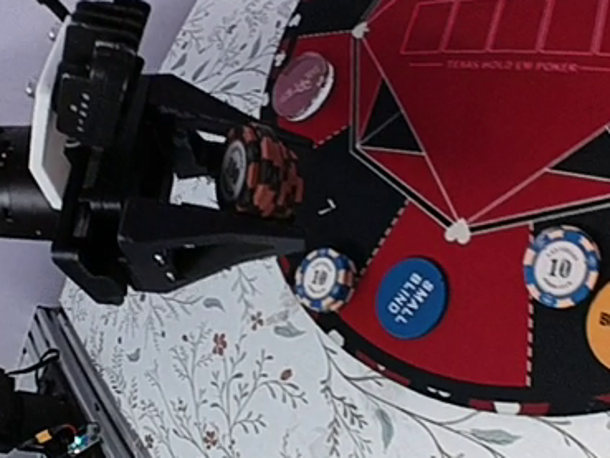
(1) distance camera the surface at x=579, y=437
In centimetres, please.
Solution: 23.9 centimetres
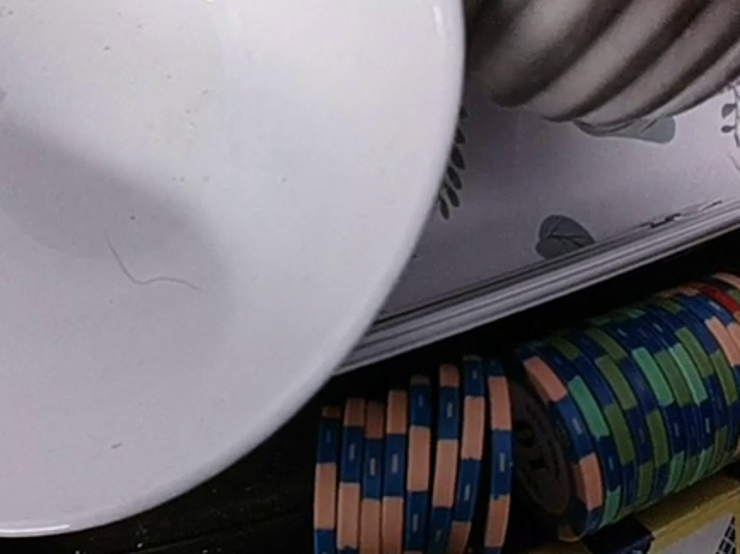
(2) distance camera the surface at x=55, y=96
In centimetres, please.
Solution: 10.8 centimetres
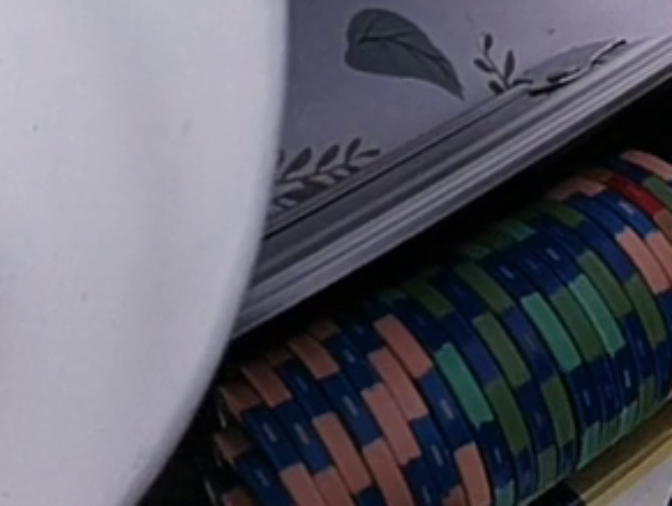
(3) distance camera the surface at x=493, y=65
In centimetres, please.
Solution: 13.2 centimetres
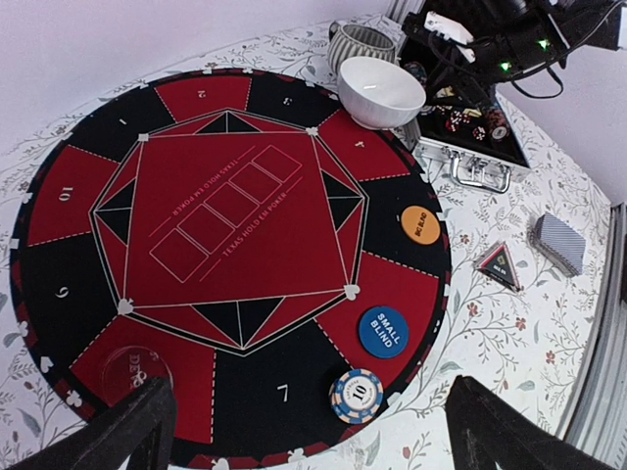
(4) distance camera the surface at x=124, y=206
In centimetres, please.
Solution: 30.0 centimetres
